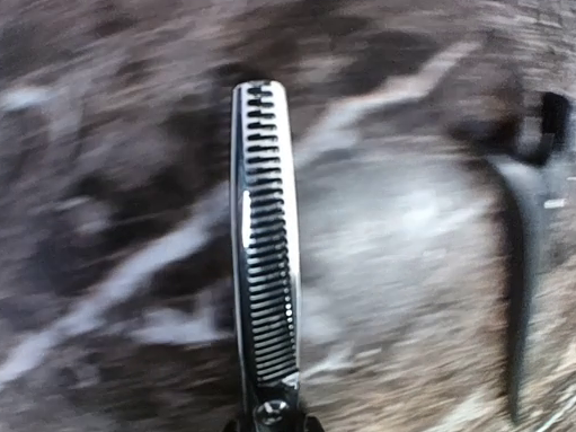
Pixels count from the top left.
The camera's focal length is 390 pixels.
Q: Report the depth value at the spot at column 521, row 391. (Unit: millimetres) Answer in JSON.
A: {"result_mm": 115}
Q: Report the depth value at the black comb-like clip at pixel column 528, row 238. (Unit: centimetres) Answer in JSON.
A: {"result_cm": 9.0}
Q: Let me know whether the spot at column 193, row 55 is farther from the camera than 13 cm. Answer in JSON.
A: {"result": false}
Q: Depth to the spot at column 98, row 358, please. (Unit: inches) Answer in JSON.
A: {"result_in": 3.0}
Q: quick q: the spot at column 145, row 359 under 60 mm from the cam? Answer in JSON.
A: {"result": false}
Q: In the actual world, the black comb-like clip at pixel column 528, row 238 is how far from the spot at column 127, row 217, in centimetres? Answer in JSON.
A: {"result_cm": 9.6}
